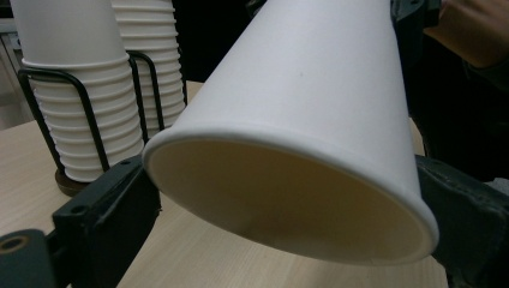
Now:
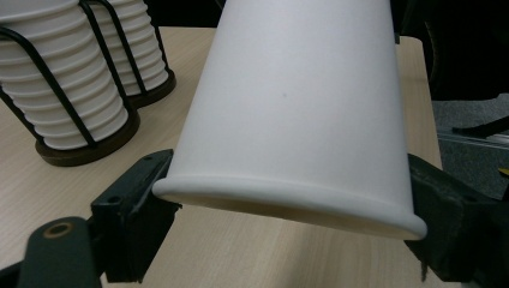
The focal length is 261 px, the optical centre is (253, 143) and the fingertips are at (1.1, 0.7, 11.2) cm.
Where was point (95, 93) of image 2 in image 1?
[124, 133]
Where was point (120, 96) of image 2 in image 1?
[143, 138]
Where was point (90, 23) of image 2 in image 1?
[133, 74]
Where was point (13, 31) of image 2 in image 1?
[73, 77]
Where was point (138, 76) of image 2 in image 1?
[161, 122]
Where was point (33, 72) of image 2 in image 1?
[77, 110]
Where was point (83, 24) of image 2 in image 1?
[128, 76]
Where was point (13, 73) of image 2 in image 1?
[60, 109]
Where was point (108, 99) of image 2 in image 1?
[134, 140]
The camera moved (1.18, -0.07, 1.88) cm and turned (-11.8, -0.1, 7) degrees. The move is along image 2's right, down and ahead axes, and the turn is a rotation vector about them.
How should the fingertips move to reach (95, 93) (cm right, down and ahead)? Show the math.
In image 1: (124, 133)
Lens distortion: small
Corrected for the turn = (124, 133) rotated by (11.8, 0.1, -7) degrees = (118, 95)
Shift in x = 118 - 95 = 23 px
Pixels from centre = 118 - 253 = -135 px
Depth = (focal length * move right - pixels from centre * move ahead) / shift = (261 * 1.18 - (-135) * 1.88) / 23 = (307.98 - (-253.8)) / 23 = 561.78 / 23 = 24.4 cm
Right of the camera ≈ -14.9 cm
Down from the camera ≈ -4.8 cm
Offset = (right, down, depth) - fingertips = (-14.9, -4.8, 24.4) - (1.1, 0.7, 11.2) = (-16.0, -5.5, 13.2) cm
Between the fingers? no
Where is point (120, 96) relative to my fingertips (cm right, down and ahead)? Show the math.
In image 1: (143, 138)
Lens distortion: small
Corrected for the turn = (143, 138) rotated by (11.8, 0.1, -7) degrees = (138, 97)
Shift in x = 138 - 120 = 18 px
Pixels from centre = 138 - 253 = -115 px
Depth = (focal length * move right - pixels from centre * move ahead) / shift = (261 * 1.18 - (-115) * 1.88) / 18 = (307.98 - (-216.2)) / 18 = 524.18 / 18 = 29.1 cm
Right of the camera = (x - centre x) * depth / focal length = (120 - 253) * 29.1 / 261 = -14.8 cm
Down from the camera = (y - centre y) * depth / focal length = (96 - 143) * 29.1 / 261 = -5.2 cm
Offset = (right, down, depth) - fingertips = (-14.8, -5.2, 29.1) - (1.1, 0.7, 11.2) = (-15.9, -5.9, 17.9) cm
Between the fingers? no
